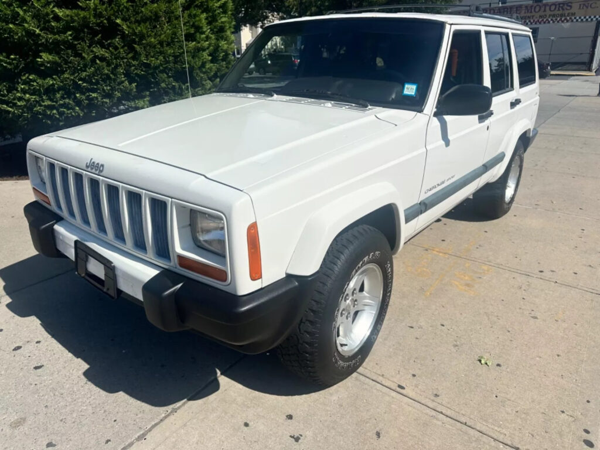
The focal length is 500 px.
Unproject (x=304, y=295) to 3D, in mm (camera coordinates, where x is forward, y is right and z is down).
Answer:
(2277, 23, 322)

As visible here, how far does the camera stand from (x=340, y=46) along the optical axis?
11.8ft

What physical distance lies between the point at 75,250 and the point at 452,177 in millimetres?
2579

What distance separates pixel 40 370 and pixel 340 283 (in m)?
1.83

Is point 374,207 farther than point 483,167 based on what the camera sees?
No

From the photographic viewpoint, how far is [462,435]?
8.08ft

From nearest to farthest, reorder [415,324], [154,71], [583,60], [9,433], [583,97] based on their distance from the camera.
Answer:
[9,433] < [415,324] < [154,71] < [583,97] < [583,60]

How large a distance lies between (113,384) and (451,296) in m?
2.41

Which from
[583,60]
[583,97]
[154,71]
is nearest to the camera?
[154,71]

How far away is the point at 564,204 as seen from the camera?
579 centimetres

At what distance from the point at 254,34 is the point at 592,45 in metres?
23.6

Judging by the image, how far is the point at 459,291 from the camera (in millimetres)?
3801

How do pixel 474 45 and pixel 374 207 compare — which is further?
pixel 474 45

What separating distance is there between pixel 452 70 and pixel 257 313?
2.34 meters

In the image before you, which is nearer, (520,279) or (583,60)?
(520,279)

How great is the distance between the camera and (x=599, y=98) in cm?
1500

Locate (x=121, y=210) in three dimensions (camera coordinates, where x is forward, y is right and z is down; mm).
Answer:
(2387, -859, -69)

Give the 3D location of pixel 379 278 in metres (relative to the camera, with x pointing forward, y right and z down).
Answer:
(2.95, 0.47, 0.32)

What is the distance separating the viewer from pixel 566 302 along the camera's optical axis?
12.0ft

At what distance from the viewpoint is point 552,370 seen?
115 inches

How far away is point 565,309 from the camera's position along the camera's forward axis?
11.7ft

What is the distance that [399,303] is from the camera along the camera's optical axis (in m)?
3.62

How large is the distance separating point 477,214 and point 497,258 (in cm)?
107
